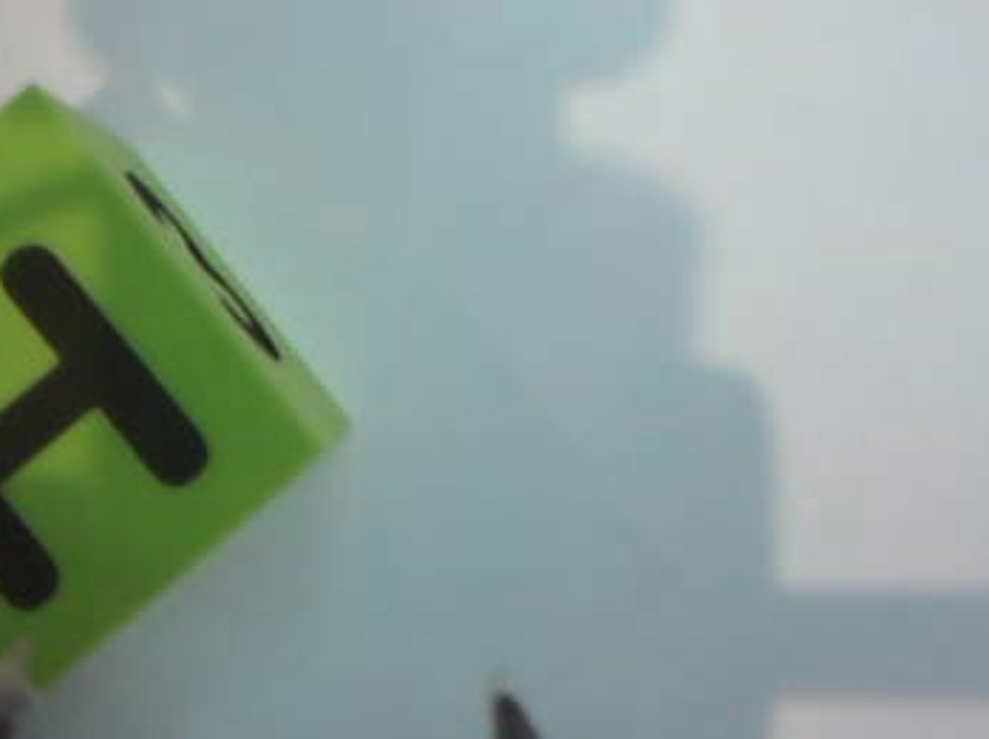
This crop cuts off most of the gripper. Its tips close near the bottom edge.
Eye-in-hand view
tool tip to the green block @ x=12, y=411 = 54 millimeters
